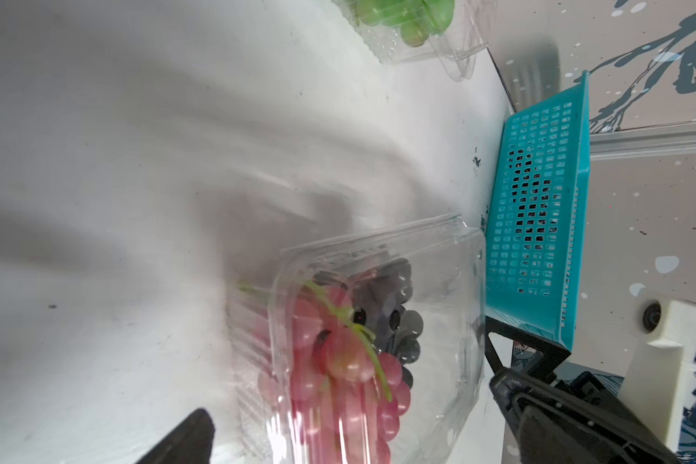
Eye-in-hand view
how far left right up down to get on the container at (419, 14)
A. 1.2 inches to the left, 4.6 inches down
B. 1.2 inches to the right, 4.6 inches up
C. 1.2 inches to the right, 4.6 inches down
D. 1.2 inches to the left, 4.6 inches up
B.
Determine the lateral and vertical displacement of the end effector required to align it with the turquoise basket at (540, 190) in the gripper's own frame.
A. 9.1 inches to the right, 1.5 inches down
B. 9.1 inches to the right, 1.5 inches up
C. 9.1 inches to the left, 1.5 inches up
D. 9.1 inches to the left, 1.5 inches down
A.
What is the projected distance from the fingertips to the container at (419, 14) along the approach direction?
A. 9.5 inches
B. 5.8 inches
B.
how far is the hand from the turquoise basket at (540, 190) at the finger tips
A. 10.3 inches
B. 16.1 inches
B.
